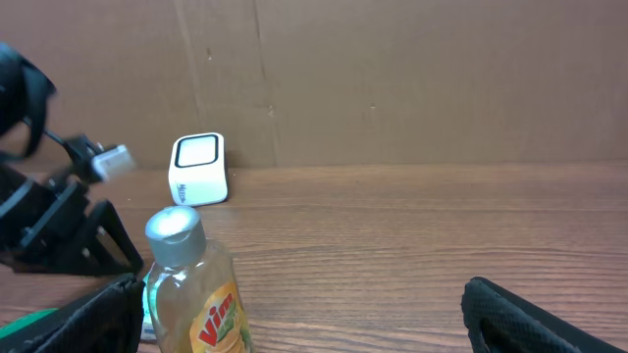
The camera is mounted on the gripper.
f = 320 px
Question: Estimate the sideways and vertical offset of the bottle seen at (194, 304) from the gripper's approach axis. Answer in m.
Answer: 0.070m to the left, 0.079m down.

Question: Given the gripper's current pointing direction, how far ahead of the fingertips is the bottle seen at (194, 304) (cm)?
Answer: 6.9cm.

